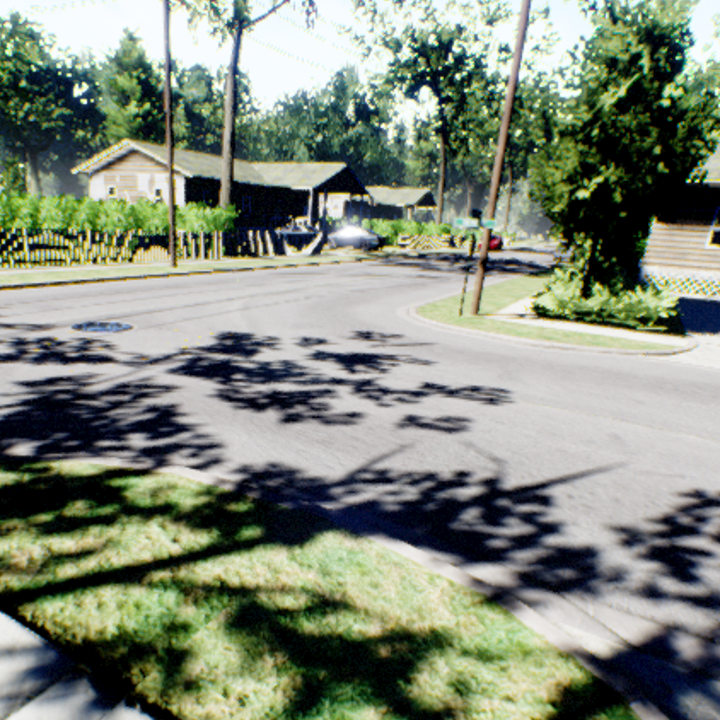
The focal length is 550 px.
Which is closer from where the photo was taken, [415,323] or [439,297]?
[415,323]

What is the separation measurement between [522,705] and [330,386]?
5483 mm

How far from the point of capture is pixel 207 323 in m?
11.4

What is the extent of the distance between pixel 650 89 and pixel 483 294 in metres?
7.61

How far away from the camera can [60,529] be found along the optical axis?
11.4 ft

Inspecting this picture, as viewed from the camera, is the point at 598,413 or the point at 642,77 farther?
the point at 642,77

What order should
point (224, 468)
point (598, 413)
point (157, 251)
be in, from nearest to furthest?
point (224, 468)
point (598, 413)
point (157, 251)

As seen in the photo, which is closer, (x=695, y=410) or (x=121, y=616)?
(x=121, y=616)

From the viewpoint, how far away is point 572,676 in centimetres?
272

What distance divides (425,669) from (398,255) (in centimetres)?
3921

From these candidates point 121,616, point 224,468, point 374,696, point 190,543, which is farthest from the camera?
point 224,468

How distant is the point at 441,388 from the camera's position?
8112mm

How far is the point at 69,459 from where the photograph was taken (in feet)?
14.8

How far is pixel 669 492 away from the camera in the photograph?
17.4 ft

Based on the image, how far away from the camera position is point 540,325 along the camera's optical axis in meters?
14.0

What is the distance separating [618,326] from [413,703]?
1382cm

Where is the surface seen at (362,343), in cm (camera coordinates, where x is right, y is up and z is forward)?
(2, 27, 1062)

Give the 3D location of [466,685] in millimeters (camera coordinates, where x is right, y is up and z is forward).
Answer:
(528, -1611, 2575)

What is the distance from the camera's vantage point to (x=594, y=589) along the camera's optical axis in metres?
3.62

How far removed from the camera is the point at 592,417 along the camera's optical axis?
7.38 m

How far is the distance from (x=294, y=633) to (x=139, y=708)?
2.83 ft

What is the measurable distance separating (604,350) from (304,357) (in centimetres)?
633

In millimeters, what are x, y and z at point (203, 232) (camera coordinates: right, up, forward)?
(-7210, 5704, 25367)
